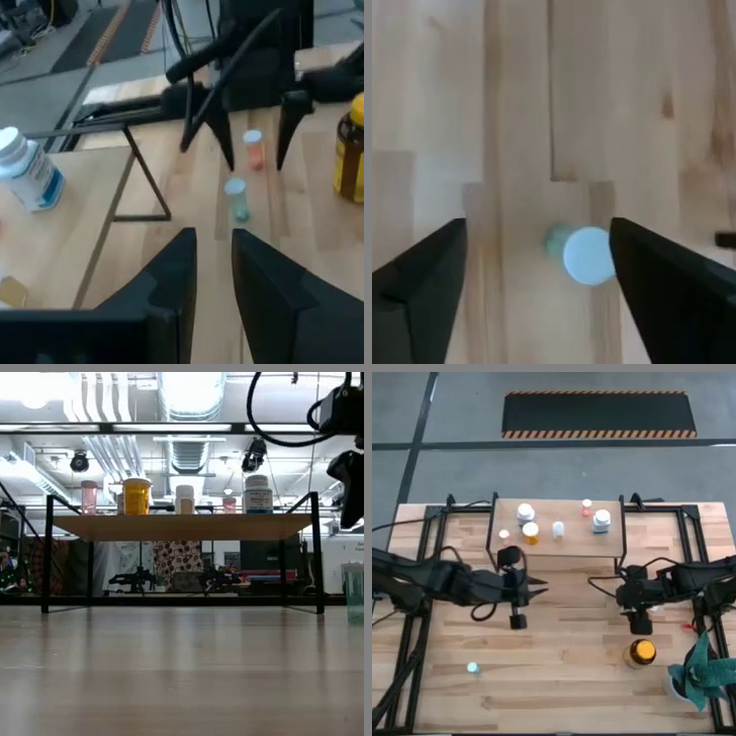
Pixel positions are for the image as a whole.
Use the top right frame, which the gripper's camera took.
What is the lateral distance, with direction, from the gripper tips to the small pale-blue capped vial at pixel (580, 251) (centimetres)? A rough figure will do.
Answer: From here, 2 centimetres to the right.
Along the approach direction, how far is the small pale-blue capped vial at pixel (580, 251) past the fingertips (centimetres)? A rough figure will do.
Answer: About 4 centimetres.
